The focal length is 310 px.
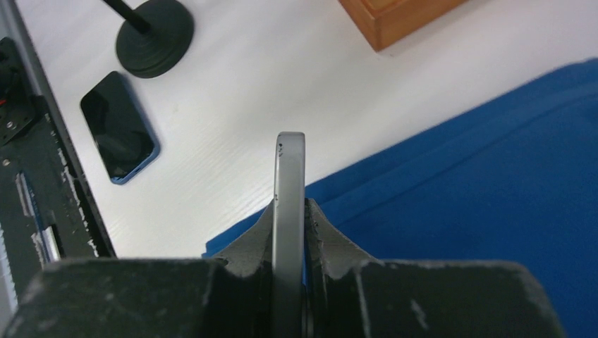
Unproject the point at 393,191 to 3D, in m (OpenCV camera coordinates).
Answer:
(0.076, 0.017, 0.241)

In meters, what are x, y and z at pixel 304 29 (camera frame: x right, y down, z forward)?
(0.007, -0.156, 0.336)

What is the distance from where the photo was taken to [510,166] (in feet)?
0.687

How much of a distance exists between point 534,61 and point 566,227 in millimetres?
148

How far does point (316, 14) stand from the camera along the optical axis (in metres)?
0.336

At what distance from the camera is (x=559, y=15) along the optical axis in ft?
0.856

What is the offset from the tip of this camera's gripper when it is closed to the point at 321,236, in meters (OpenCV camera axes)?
(0.009, 0.004, -0.055)

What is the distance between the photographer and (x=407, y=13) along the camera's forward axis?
0.270 m

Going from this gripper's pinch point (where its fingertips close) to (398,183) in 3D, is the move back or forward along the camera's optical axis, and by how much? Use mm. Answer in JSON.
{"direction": "forward", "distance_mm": 92}

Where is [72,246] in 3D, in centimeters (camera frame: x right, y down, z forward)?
(-26.0, 8.9, 35.0)

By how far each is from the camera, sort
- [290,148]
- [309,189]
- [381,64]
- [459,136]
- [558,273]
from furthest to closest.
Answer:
[381,64] > [309,189] > [459,136] > [558,273] > [290,148]

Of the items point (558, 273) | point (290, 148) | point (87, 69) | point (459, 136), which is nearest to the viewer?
point (290, 148)

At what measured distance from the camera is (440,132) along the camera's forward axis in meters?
0.254

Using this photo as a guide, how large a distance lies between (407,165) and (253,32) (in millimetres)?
238

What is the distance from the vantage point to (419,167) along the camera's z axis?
237mm

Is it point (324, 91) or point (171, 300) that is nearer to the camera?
point (171, 300)

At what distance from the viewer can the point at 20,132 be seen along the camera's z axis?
1.382ft

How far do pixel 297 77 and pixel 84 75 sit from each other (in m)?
0.320

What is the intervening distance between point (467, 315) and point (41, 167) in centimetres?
51.1

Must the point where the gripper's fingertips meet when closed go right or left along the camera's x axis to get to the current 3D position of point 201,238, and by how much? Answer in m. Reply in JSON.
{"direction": "left", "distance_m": 0.095}

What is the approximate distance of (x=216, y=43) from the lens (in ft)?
1.208

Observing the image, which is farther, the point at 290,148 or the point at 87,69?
the point at 87,69

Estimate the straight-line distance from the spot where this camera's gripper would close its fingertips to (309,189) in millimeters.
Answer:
123

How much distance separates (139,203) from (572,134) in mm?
389

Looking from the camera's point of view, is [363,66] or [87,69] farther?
[87,69]

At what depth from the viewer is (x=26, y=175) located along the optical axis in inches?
15.80

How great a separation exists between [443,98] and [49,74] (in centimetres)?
53.8
